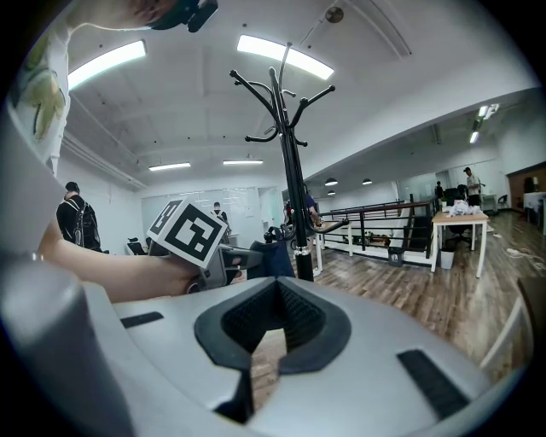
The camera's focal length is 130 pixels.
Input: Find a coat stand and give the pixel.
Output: (293,196)
